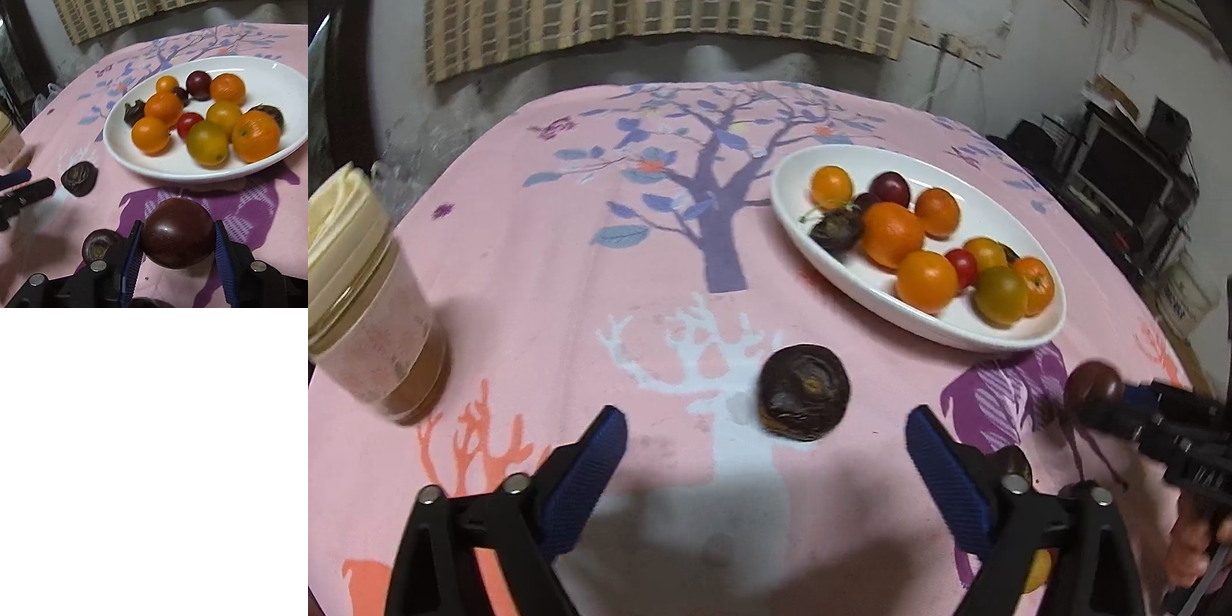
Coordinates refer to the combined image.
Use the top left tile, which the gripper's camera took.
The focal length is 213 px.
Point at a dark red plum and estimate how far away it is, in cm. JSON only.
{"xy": [179, 238], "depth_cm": 10.4}
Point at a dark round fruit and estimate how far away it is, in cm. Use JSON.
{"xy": [99, 244], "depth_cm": 15.0}
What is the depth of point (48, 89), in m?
1.13
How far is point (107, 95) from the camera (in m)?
0.41
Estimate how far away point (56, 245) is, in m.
0.19
